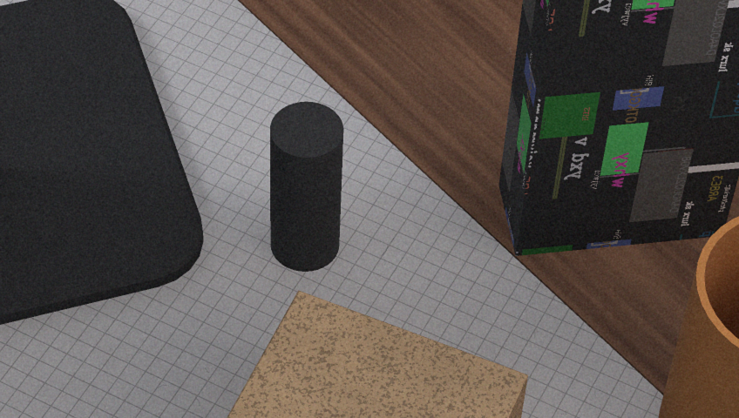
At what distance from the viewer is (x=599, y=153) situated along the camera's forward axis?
84.6 centimetres

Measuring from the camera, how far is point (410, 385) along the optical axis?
79.3 cm

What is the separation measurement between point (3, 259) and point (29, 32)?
0.418 feet

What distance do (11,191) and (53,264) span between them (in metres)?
0.044

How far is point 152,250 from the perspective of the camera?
878 mm

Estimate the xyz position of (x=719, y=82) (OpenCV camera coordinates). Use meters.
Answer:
(0.136, -0.049, 0.822)

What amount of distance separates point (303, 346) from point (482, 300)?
0.106m

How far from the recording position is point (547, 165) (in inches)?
33.35

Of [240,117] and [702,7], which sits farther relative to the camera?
[240,117]

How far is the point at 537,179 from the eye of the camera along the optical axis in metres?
0.853

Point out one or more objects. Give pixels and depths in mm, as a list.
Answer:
- cylinder (305, 185): 841 mm

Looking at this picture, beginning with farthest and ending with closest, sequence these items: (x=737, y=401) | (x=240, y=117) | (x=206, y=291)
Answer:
(x=240, y=117) > (x=206, y=291) > (x=737, y=401)

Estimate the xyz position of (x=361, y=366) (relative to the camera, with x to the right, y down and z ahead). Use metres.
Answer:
(-0.003, 0.059, 0.798)

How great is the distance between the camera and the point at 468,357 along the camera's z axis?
80.2cm

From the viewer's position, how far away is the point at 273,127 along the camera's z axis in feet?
2.744

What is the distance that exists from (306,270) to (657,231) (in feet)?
0.488

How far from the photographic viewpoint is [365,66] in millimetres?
957

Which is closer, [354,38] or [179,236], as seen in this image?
[179,236]
